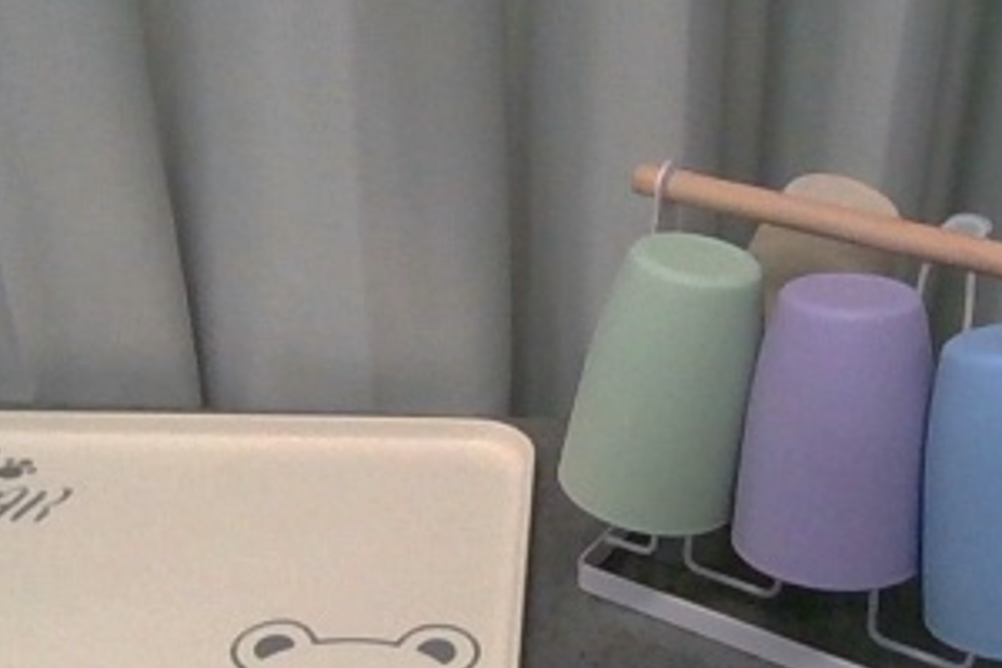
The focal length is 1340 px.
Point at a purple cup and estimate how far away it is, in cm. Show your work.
Location: (833, 442)
Edge pixels: (821, 589), (844, 276)
Size in the image = √((844 − 821)² + (589 − 276)²) = 314 px
Real size ≈ 11.8 cm
Depth = focal length × real size ÷ size in the image = 1340 × 11.8 ÷ 314 = 50.4 cm
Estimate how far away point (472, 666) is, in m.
0.56
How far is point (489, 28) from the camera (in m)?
0.65
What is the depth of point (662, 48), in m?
0.64
